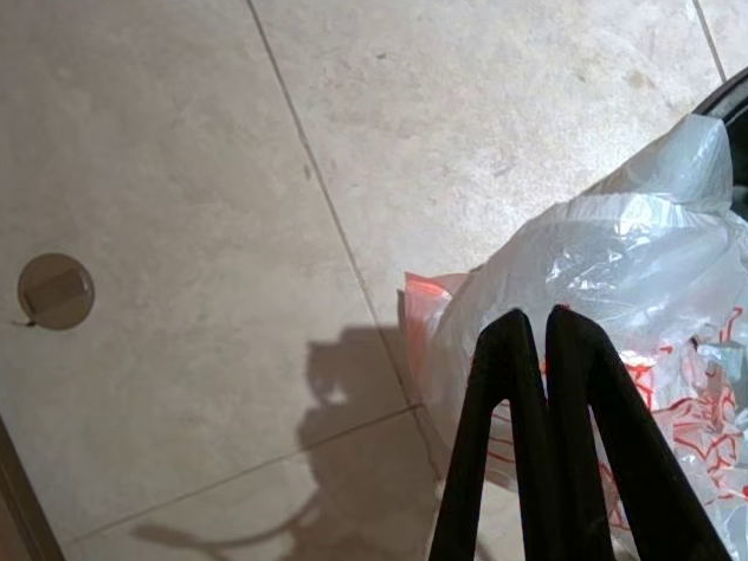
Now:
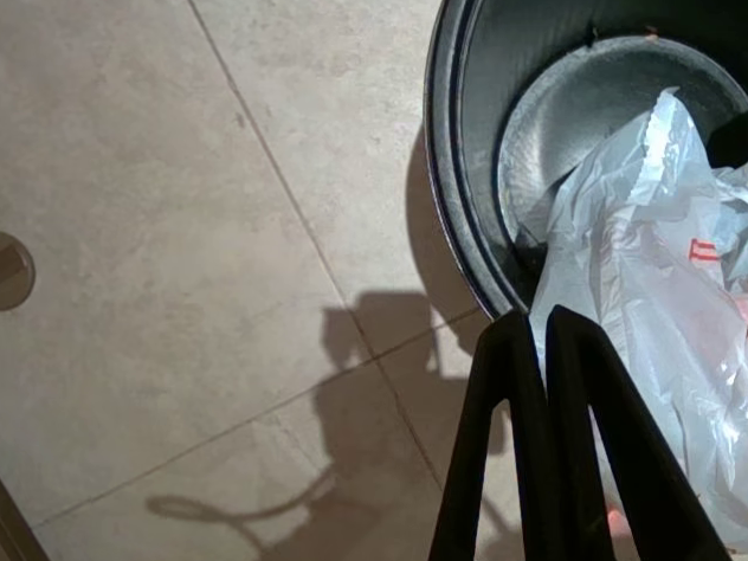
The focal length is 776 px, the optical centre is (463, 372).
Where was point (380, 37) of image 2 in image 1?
[447, 106]
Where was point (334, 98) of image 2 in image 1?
[397, 159]
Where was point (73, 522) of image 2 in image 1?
[100, 541]
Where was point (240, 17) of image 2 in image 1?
[317, 76]
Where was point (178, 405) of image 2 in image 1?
[215, 436]
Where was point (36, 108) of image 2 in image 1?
[114, 143]
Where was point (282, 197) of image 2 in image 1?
[338, 246]
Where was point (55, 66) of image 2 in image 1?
[137, 106]
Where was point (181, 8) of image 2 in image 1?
[263, 64]
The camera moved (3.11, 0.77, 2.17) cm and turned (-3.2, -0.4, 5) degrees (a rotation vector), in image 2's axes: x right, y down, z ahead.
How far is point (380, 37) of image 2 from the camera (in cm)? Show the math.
In image 1: (447, 106)
Lens distortion: small
Without the rotation = (447, 106) rotated by (3.2, 0.4, -5) degrees = (427, 59)
Disparity in x = 427 - 380 = 47 px
Pixels from centre = 427 - 463 = -36 px
Depth = (focal length * move right - pixels from centre * move ahead) / disparity = (776 * 3.11 - (-36) * 2.17) / 47 = (2413.36 - (-78.12)) / 47 = 2491.48 / 47 = 53.0 cm
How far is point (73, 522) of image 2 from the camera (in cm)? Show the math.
In image 1: (100, 541)
Lens distortion: small
Without the rotation = (100, 541) rotated by (3.2, 0.4, -5) degrees = (125, 526)
Disparity in x = 125 - 73 = 52 px
Pixels from centre = 125 - 463 = -338 px
Depth = (focal length * move right - pixels from centre * move ahead) / disparity = (776 * 3.11 - (-338) * 2.17) / 52 = (2413.36 - (-733.46)) / 52 = 3146.82 / 52 = 60.5 cm
